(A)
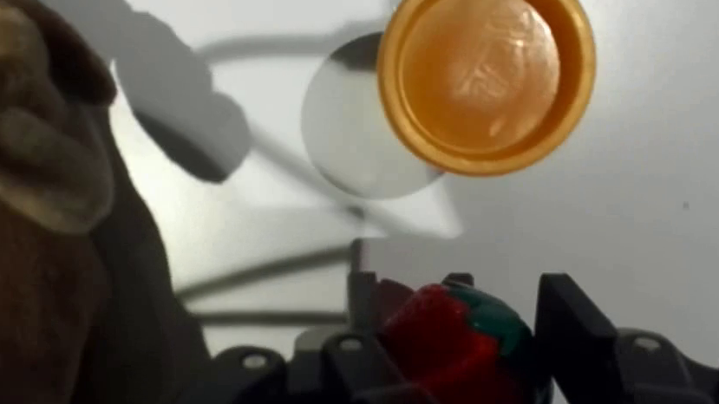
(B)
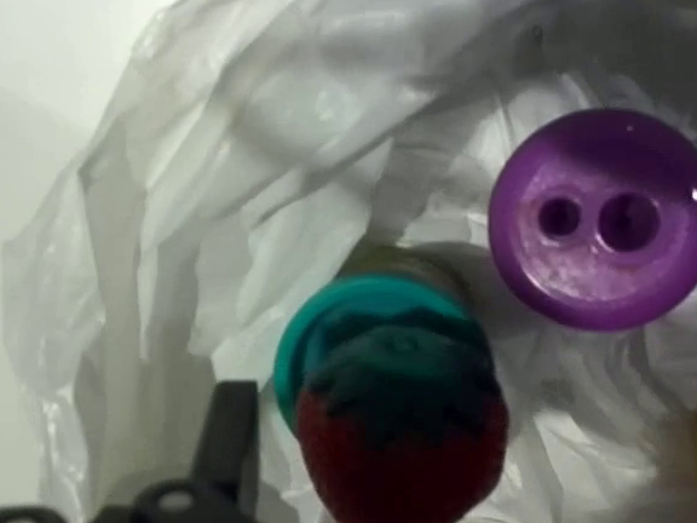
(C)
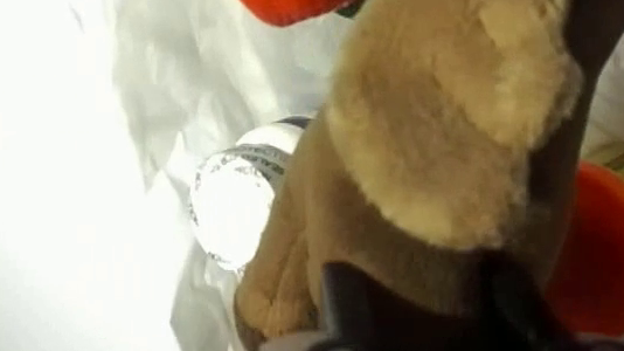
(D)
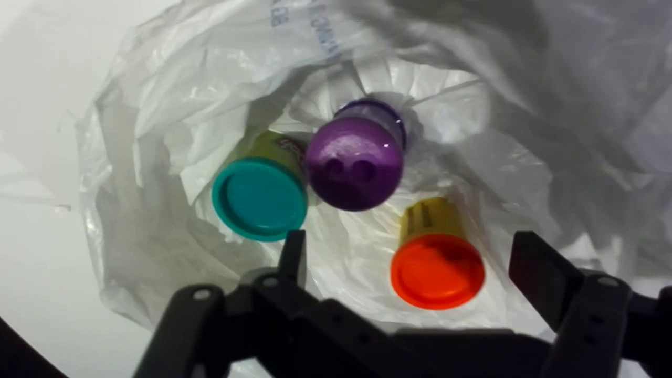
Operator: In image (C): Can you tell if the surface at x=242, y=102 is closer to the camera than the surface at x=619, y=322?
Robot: no
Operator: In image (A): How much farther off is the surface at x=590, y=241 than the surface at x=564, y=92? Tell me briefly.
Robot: About 5.9 centimetres further away.
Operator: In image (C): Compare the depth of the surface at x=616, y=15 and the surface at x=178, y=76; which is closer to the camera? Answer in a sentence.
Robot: The surface at x=616, y=15 is closest.
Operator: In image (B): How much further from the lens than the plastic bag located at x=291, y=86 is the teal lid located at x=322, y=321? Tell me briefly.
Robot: 2.9 centimetres, approximately.
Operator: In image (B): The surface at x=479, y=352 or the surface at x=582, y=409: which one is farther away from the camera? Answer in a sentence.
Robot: That would be the surface at x=582, y=409.
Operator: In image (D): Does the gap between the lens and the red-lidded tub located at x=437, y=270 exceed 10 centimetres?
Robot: yes
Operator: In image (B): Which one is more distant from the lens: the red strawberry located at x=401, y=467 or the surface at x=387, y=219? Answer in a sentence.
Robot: The surface at x=387, y=219 is farther.
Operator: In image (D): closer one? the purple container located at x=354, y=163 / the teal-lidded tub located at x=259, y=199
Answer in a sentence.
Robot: The nearer one is the purple container.
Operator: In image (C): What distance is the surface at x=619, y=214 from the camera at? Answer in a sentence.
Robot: The depth is 21.8 centimetres.
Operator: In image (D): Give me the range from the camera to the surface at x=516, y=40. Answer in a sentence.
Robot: I'd estimate 10.9 centimetres.
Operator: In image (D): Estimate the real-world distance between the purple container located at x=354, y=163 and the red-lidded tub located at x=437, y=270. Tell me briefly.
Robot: Close to 8.6 centimetres.
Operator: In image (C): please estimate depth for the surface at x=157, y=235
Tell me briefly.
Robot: Around 44.4 centimetres.
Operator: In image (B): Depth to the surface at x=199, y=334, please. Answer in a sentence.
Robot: The surface at x=199, y=334 sits about 21.2 centimetres away.
